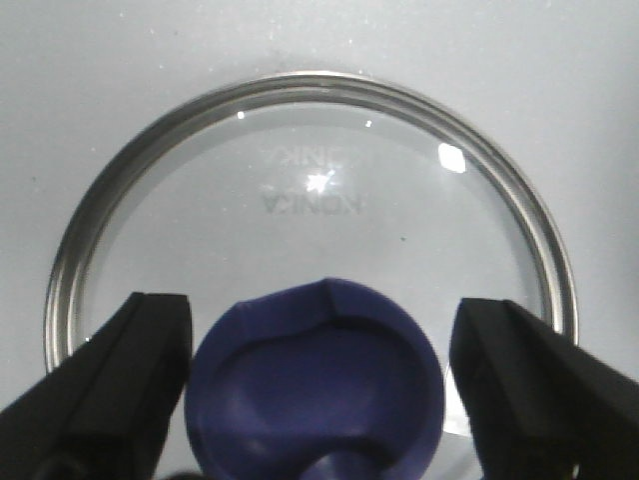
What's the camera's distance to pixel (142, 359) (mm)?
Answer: 87 mm
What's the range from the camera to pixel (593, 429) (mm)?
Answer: 73 mm
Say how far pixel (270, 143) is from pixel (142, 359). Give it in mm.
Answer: 101 mm
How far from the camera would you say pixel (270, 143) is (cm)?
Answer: 17.3 cm
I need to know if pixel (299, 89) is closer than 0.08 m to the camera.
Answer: No
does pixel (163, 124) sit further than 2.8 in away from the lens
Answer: Yes
